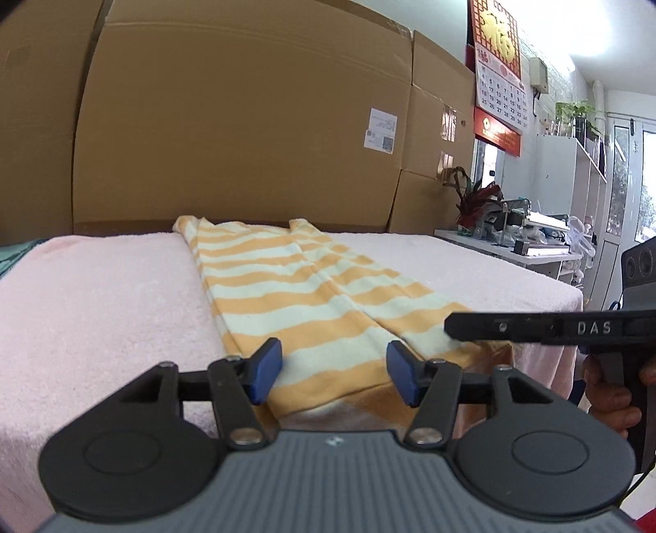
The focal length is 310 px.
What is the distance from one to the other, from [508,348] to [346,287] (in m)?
0.152

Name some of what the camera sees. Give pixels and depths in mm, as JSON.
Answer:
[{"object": "pink fleece-covered table", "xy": [102, 295], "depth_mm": 210}, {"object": "orange-and-cream striped garment", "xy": [304, 295], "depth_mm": 246}]

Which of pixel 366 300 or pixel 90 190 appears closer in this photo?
pixel 366 300

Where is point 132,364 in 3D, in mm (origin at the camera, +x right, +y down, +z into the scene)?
(-116, 52, 141)

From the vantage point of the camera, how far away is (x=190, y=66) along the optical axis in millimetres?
395

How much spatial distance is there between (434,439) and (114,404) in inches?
3.23

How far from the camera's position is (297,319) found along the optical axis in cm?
20.8

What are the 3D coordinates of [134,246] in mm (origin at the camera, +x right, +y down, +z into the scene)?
(-284, -38, 363)

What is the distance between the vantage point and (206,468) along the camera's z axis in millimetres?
49

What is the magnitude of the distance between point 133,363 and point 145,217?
41.4cm

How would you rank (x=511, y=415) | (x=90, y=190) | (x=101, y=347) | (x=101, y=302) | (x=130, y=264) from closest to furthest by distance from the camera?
(x=511, y=415)
(x=101, y=347)
(x=101, y=302)
(x=130, y=264)
(x=90, y=190)

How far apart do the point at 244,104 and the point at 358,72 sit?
254mm

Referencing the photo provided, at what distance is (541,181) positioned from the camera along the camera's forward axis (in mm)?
1064

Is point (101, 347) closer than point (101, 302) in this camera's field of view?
Yes

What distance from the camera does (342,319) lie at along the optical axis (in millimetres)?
214

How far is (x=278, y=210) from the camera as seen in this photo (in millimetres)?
582

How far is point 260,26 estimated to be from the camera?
41.9cm

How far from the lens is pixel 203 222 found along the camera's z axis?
0.452 m
